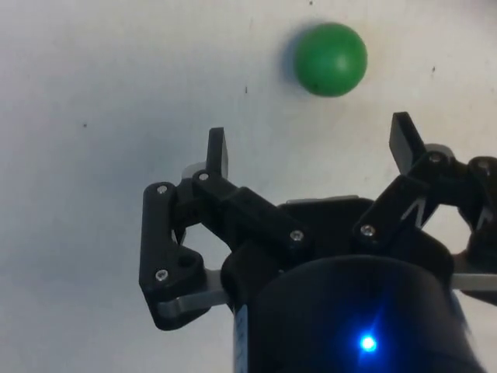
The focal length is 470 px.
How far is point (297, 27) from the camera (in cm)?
29.4
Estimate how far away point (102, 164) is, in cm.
35.0
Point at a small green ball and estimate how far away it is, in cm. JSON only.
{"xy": [331, 58], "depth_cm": 26.8}
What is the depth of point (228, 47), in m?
0.299
